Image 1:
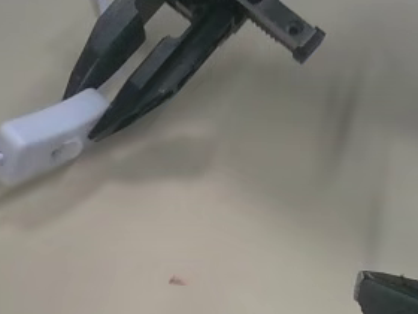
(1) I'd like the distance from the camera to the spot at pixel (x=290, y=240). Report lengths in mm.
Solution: 274
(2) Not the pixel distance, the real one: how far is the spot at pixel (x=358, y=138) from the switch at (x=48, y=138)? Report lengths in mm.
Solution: 189
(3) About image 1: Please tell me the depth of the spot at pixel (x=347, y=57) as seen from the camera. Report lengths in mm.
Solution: 400
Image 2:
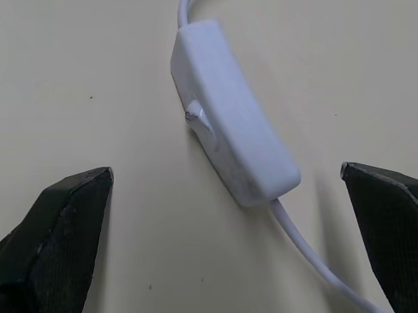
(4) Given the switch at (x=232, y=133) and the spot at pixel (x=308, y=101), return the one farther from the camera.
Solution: spot at pixel (x=308, y=101)
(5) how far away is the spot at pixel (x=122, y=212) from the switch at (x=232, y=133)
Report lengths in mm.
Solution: 42
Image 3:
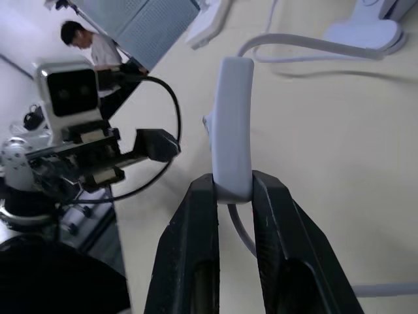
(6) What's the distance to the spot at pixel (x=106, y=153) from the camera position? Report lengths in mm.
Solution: 233
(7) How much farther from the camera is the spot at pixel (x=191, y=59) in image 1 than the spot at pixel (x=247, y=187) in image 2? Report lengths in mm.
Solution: 152
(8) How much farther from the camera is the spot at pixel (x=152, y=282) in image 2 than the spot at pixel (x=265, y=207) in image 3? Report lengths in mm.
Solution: 27
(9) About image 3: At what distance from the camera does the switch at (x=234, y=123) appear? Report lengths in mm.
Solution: 95
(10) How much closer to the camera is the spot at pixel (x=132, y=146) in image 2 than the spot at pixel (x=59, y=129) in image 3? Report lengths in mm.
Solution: 114
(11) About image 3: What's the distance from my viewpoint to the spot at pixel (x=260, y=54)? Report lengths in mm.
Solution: 345
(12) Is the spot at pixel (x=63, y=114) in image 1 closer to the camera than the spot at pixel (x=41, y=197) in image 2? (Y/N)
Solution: N.
